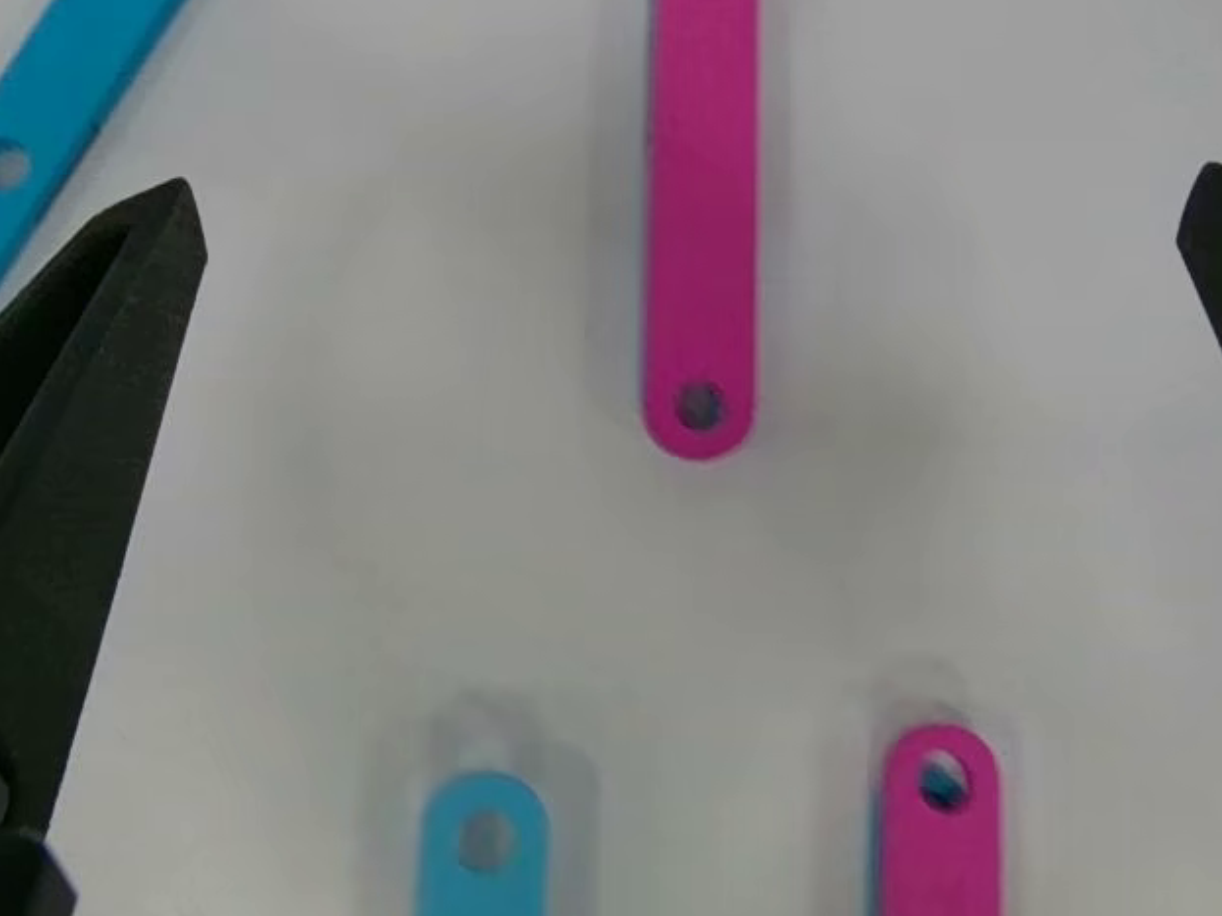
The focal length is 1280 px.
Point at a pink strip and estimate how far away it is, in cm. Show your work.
Position in the image: (703, 69)
Edge pixels: (648, 130), (758, 131)
Apparent span = √((758 - 648)² + (131 - 130)²) = 110 px
True span ≈ 2.0 cm
Depth = focal length × true span / apparent span = 1280 × 2.0 / 110 = 23.3 cm
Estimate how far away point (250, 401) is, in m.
0.224
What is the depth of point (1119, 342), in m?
0.246
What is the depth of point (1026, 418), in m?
0.240
